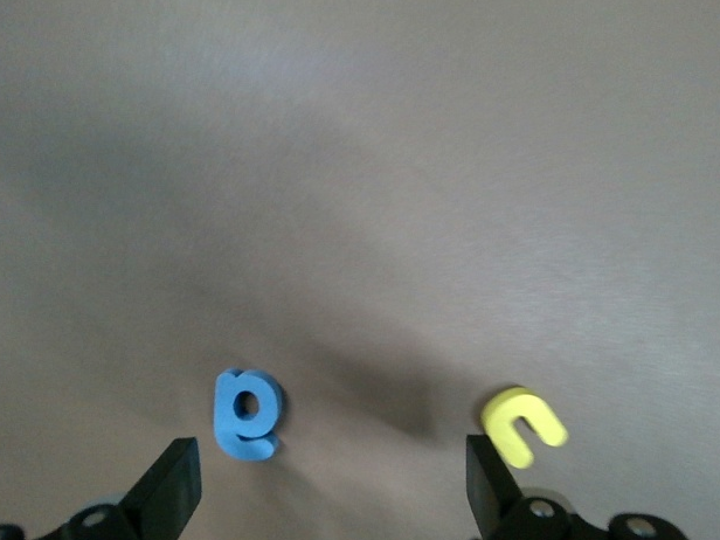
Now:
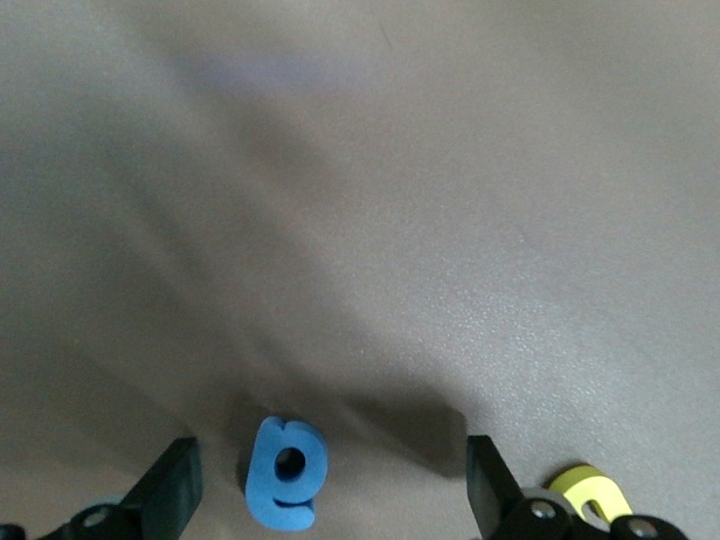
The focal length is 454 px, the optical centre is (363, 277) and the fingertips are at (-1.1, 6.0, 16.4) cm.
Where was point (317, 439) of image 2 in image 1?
[267, 382]
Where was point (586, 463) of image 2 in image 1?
[516, 384]
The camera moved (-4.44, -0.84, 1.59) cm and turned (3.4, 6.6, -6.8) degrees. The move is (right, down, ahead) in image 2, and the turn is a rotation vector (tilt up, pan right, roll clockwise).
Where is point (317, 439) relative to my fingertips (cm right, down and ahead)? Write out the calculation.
Same point in image 1: (267, 382)
Lens distortion: small
With the camera's turn undone = (267, 382) rotated by (-3.4, -6.6, 6.8) degrees = (195, 399)
Disparity in x = 195 - 317 = -122 px
Pixels from centre = 195 - 363 = -168 px
Depth = (focal length * move right - pixels from centre * move ahead) / disparity = (454 * (-4.44) - (-168) * 1.59) / (-122) = (-2015.76 - (-267.12)) / (-122) = -1748.64 / (-122) = 14.3 cm
Right of the camera = (x - centre x) * depth / focal length = (317 - 363) * 14.3 / 454 = -1.4 cm
Down from the camera = (y - centre y) * depth / focal length = (439 - 277) * 14.3 / 454 = 5.1 cm
Offset = (right, down, depth) - fingertips = (-1.4, 5.1, 14.3) - (-1.1, 6.0, 16.4) = (-0.3, -0.9, -2.1) cm
Between the fingers? maybe
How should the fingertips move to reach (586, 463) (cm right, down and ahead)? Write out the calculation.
Same point in image 1: (516, 384)
Lens distortion: small
With the camera's turn undone = (516, 384) rotated by (-3.4, -6.6, 6.8) degrees = (447, 423)
Disparity in x = 447 - 586 = -139 px
Pixels from centre = 447 - 363 = 84 px
Depth = (focal length * move right - pixels from centre * move ahead) / disparity = (454 * (-4.44) - 84 * 1.59) / (-139) = (-2015.76 - 133.56) / (-139) = -2149.32 / (-139) = 15.5 cm
Right of the camera = (x - centre x) * depth / focal length = (586 - 363) * 15.5 / 454 = 7.6 cm
Down from the camera = (y - centre y) * depth / focal length = (463 - 277) * 15.5 / 454 = 6.4 cm
Offset = (right, down, depth) - fingertips = (7.6, 6.4, 15.5) - (-1.1, 6.0, 16.4) = (8.7, 0.4, -0.9) cm
Between the fingers? no
